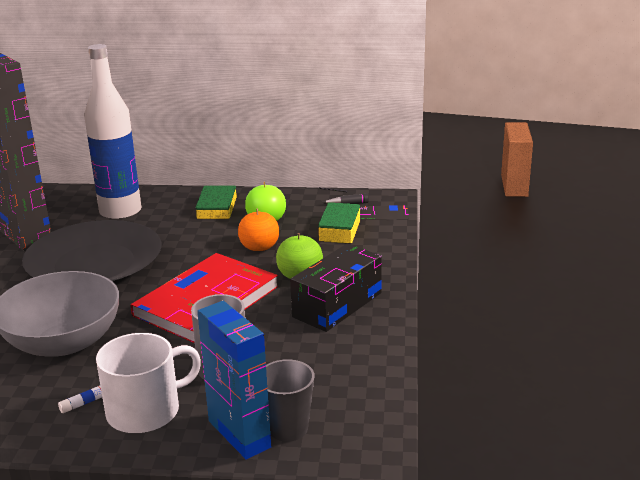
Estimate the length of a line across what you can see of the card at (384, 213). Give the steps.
True span ≈ 8.3 cm
Edge pixels: (360, 213), (407, 213)
Span in the image = 407 - 360 = 47 px
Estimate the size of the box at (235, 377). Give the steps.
True span ≈ 17.9 cm
Edge pixels: (228, 304), (244, 457)
Span in the image = √((244 - 228)² + (457 - 304)²) = 154 px
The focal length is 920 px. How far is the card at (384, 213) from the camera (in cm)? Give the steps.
Depth = focal length · true span / span in the image = 920 · 8.3 / 47 = 162.5 cm
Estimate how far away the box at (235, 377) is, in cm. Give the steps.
Depth = focal length · true span / span in the image = 920 · 17.9 / 154 = 106.9 cm
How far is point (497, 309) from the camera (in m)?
2.727
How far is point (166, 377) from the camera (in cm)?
110.5
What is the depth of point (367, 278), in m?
1.342
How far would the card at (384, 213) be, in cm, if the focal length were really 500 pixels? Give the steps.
Depth = focal length · true span / span in the image = 500 · 8.3 / 47 = 88.3 cm
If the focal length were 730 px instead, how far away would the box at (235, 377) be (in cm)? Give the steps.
Depth = focal length · true span / span in the image = 730 · 17.9 / 154 = 84.9 cm
